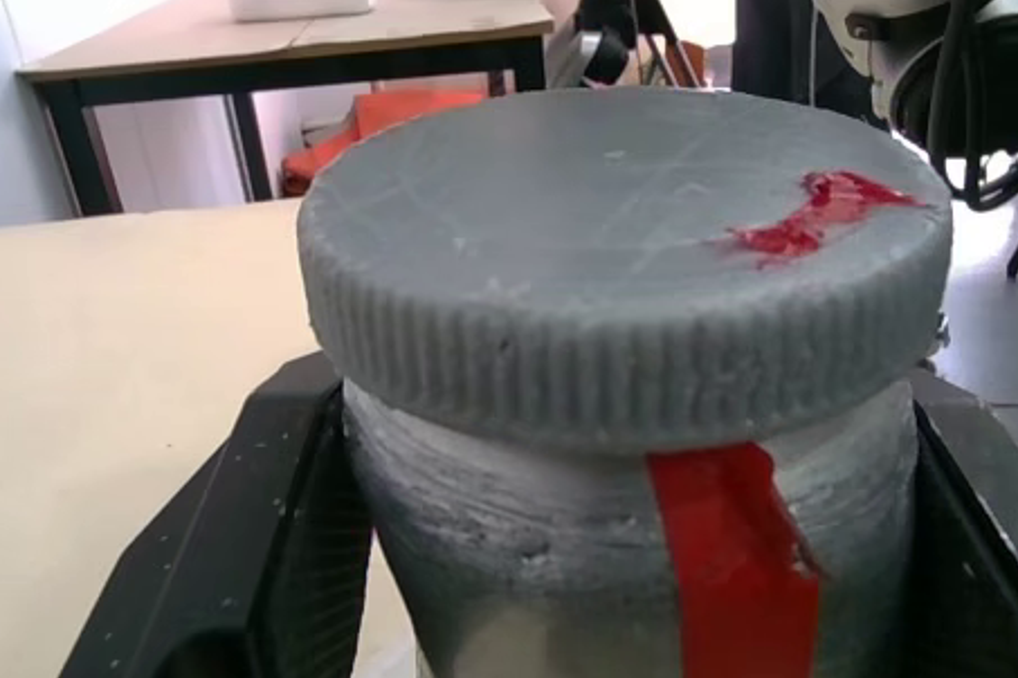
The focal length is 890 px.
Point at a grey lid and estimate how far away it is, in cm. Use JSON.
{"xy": [502, 319], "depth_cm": 5.6}
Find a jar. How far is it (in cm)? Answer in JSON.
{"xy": [623, 322], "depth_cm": 5.5}
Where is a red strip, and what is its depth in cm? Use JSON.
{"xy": [747, 578], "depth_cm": 6.1}
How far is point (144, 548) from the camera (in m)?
0.07
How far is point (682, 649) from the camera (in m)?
0.06
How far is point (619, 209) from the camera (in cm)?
6.7
